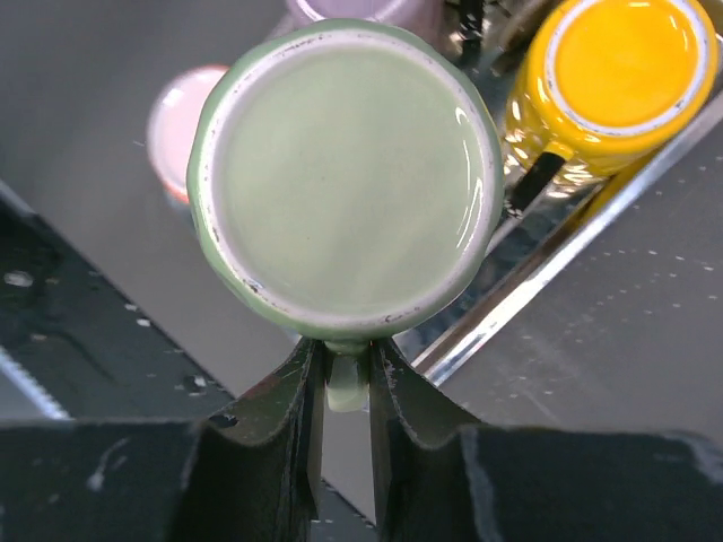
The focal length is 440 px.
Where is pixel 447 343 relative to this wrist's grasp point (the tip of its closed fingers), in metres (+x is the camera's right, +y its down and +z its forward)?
(0.064, 0.028, 0.158)

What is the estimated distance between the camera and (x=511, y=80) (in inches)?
11.58

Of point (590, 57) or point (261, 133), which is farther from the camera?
point (590, 57)

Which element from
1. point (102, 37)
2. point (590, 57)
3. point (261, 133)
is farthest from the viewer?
point (102, 37)

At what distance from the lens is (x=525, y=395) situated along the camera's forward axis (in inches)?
11.81

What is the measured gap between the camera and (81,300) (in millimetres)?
370

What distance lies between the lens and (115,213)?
0.364 meters

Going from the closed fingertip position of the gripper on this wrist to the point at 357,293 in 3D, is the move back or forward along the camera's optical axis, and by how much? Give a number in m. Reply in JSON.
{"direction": "back", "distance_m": 0.040}

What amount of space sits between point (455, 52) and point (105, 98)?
0.284m

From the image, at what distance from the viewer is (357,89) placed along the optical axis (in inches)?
3.95

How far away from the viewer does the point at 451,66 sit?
10.5cm

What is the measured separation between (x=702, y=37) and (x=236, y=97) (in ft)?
0.707

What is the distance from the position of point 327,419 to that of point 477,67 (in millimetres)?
272

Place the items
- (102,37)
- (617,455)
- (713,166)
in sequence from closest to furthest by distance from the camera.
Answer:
(617,455), (713,166), (102,37)

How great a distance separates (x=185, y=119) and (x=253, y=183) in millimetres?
176

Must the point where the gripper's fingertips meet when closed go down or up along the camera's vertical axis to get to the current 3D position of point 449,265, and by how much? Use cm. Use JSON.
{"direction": "up", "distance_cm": 2.2}

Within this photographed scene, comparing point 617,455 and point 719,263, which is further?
point 719,263

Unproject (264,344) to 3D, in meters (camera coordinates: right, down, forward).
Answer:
(-0.074, 0.054, 0.339)

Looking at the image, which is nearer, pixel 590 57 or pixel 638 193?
pixel 590 57

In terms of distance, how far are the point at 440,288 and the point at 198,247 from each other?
281 millimetres

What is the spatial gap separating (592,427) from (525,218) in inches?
5.74

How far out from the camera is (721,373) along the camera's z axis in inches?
10.80

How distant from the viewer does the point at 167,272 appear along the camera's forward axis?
0.355 m

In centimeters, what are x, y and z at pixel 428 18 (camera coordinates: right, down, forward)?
(3.7, -14.0, 24.0)

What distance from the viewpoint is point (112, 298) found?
36.5 cm

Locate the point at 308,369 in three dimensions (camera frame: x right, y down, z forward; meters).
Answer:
(-0.012, 0.022, 0.102)

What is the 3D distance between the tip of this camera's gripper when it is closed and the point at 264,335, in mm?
204
